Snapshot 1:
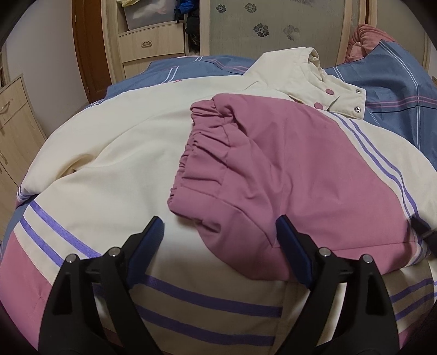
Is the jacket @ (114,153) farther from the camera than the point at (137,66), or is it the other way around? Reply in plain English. When the jacket @ (114,153) and the point at (137,66) are compared by camera distance, the farther is the point at (137,66).
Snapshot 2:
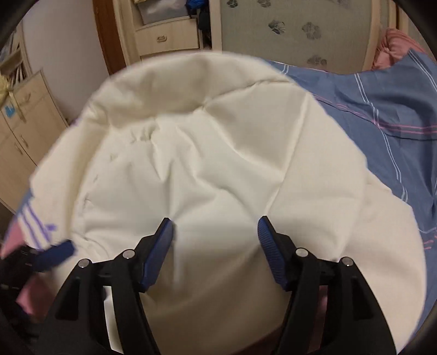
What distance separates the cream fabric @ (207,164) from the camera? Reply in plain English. The cream fabric @ (207,164) appears at a camera distance of 13.4 cm.
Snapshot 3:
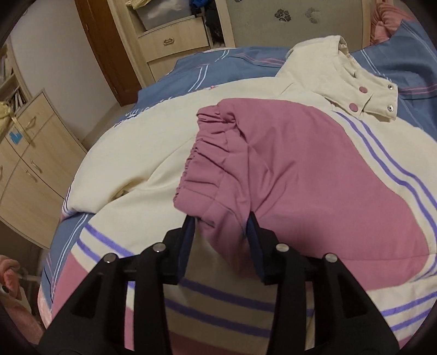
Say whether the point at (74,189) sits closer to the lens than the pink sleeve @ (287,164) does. No.
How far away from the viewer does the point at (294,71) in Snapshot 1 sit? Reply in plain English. From where the picture was taken, the point at (294,71) in Snapshot 1 is about 22.9 cm away.
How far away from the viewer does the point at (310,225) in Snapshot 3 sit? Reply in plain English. The z-distance from the camera to the point at (310,225) in Snapshot 3 is 9.9 cm.
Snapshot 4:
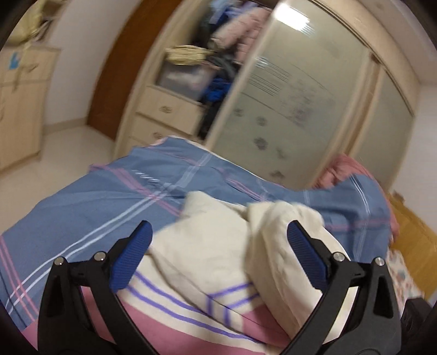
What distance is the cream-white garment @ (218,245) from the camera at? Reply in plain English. From the viewpoint of this photo, the cream-white garment @ (218,245) is 20.3 cm away.
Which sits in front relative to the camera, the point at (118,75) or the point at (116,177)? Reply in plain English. In the depth comparison of the point at (118,75) and the point at (116,177), the closer one is the point at (116,177).
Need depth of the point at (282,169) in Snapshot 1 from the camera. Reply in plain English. The point at (282,169) in Snapshot 1 appears at a camera distance of 11.3 cm.
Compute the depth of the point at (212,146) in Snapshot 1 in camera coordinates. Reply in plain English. Seen from the camera, the point at (212,146) in Snapshot 1 lies at a depth of 11.3 cm.
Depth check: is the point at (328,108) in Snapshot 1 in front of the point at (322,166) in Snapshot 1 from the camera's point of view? No.
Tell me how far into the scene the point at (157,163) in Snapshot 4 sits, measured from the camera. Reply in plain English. The point at (157,163) in Snapshot 4 has a depth from the camera of 49.3 cm.
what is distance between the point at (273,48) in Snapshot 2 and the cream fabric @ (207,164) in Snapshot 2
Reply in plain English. The distance from the point at (273,48) in Snapshot 2 to the cream fabric @ (207,164) in Snapshot 2 is 79.4 cm.
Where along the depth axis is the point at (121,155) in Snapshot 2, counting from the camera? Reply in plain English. The distance from the camera to the point at (121,155) in Snapshot 2 is 13.8 cm.
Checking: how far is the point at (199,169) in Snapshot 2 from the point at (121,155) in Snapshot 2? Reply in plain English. In the real scene, the point at (199,169) in Snapshot 2 and the point at (121,155) in Snapshot 2 are separated by 7.7 cm, point to point.
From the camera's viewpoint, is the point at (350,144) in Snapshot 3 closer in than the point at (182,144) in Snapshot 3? Yes.
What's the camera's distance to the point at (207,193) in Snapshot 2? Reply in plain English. Measured from the camera, the point at (207,193) in Snapshot 2 is 12.8 cm away.
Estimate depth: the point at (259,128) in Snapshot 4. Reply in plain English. The point at (259,128) in Snapshot 4 has a depth from the camera of 96.6 cm.
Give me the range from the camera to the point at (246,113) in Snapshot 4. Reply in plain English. Judging by eye, the point at (246,113) in Snapshot 4 is 93.8 cm from the camera.
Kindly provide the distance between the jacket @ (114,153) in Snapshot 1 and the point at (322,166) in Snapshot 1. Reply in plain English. The distance separating the jacket @ (114,153) in Snapshot 1 and the point at (322,166) in Snapshot 1 is roughly 17.4 cm.
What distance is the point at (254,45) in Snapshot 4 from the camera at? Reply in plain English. The z-distance from the camera to the point at (254,45) in Snapshot 4 is 77.6 cm.
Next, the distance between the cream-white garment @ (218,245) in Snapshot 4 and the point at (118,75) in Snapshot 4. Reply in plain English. From the cream-white garment @ (218,245) in Snapshot 4 to the point at (118,75) in Snapshot 4 it is 182.6 cm.
